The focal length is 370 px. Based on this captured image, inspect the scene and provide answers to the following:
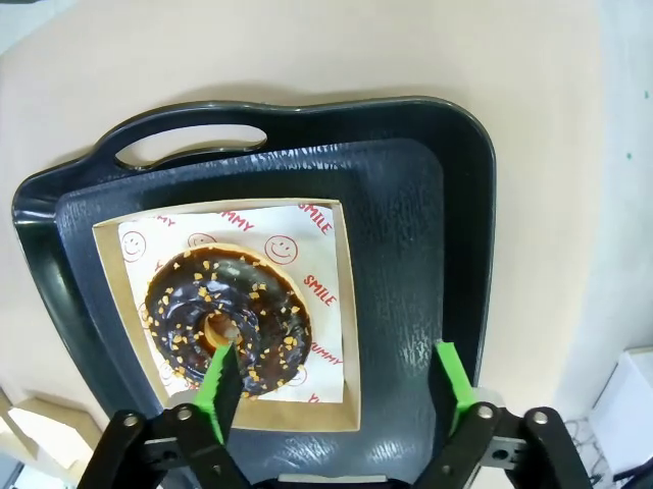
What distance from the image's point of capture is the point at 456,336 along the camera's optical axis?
0.201 meters

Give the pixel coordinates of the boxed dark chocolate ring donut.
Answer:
[227, 317]

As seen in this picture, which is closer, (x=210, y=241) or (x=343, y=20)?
(x=343, y=20)

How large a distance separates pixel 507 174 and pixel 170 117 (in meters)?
0.164

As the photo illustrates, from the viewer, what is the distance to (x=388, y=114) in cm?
15.1

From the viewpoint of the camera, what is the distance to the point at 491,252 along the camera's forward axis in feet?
0.529

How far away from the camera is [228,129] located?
17.1 centimetres

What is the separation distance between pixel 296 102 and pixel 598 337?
0.252m

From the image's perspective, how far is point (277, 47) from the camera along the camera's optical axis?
0.513ft

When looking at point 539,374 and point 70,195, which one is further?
point 539,374

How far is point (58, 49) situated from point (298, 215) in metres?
0.186

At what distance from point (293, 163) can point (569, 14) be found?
0.167 metres

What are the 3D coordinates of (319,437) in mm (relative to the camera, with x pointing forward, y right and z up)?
(264, -9, -144)

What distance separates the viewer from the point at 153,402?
268mm

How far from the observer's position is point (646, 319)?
205 millimetres

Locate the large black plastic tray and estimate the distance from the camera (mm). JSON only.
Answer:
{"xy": [408, 307], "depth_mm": 207}

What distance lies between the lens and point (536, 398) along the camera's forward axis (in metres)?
0.240

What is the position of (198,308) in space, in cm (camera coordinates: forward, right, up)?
(17.4, -6.6, -2.7)

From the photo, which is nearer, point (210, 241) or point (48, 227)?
point (210, 241)
